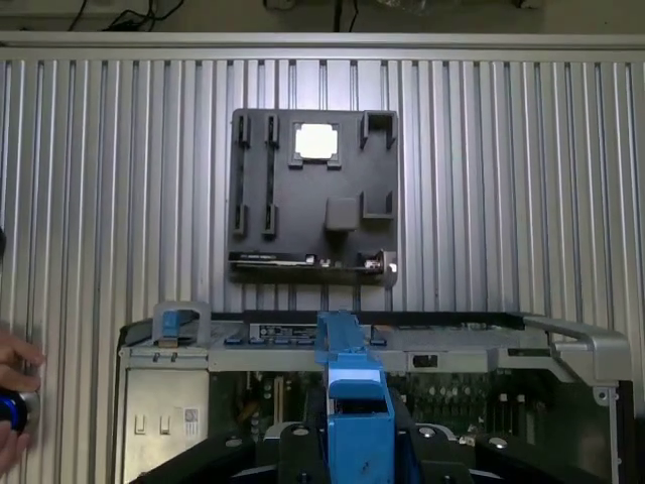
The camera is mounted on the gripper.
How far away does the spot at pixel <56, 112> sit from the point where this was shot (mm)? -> Roughly 500 millimeters from the viewpoint.
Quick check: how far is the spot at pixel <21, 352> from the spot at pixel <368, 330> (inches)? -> Roughly 16 inches.
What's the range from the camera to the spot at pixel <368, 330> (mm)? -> It's about 461 millimeters away.
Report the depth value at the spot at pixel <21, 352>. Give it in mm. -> It's about 464 millimeters away.
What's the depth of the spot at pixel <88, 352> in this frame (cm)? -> Somewhere near 48 centimeters.
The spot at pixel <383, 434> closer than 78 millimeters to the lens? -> no
